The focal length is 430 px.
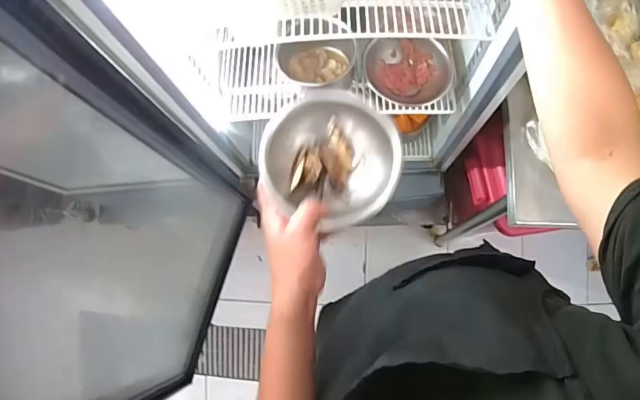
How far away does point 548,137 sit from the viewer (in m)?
0.35

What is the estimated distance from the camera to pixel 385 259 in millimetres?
1543

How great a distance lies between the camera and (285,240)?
44.2cm

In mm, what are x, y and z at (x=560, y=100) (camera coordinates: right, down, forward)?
(207, -90, 325)

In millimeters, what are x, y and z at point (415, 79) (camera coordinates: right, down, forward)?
(172, -221, 747)

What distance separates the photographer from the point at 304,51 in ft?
2.56

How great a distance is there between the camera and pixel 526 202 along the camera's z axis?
2.249ft

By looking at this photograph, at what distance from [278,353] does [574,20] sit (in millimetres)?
431

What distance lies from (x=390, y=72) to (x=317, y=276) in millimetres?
447

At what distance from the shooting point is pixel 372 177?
489mm

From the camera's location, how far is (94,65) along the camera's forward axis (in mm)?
381

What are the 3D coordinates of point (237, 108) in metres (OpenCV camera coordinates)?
(-0.153, -0.171, 0.782)

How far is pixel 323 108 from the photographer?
1.563ft

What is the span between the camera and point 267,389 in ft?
1.41
